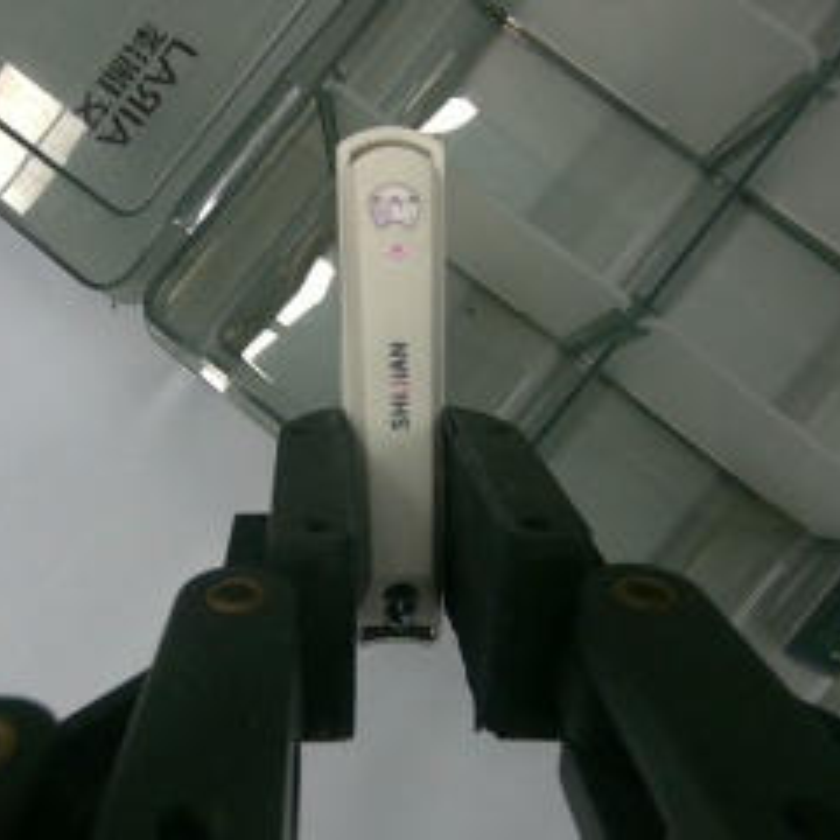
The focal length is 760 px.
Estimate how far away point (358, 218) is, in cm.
9.4
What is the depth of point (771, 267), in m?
0.158
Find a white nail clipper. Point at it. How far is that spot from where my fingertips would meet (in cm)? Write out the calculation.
Where the fingertips would meet: pixel (397, 471), depth ≈ 11.4 cm
White nail clipper: pixel (390, 159), depth ≈ 9.3 cm
Forward = object depth - fingertip depth = 9.3 - 11.4 = -2.1 cm
Right of the fingertips ≈ -0.3 cm
Down from the fingertips ≈ -4.0 cm
Total distance = √(forward² + right² + down²) = √((-2.1)² + (-0.3)² + (-4.0)²) = 4.5 cm
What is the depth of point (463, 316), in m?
0.163
